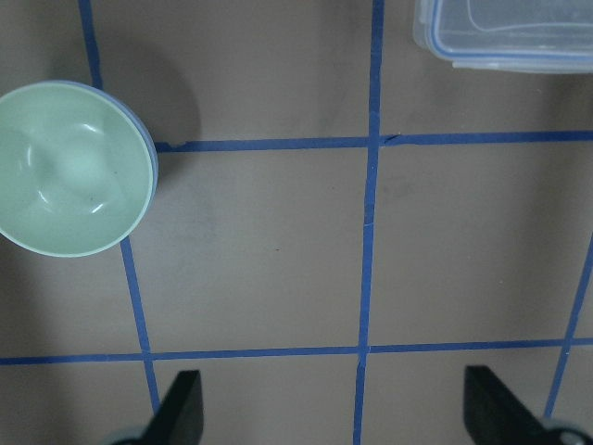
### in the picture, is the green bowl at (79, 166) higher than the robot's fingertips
yes

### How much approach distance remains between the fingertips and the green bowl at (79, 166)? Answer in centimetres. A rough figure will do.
about 24 cm

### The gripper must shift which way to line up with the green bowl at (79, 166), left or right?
left

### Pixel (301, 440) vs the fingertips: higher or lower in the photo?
lower

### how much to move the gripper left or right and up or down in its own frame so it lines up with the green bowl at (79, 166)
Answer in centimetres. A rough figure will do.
left: 21 cm; up: 8 cm

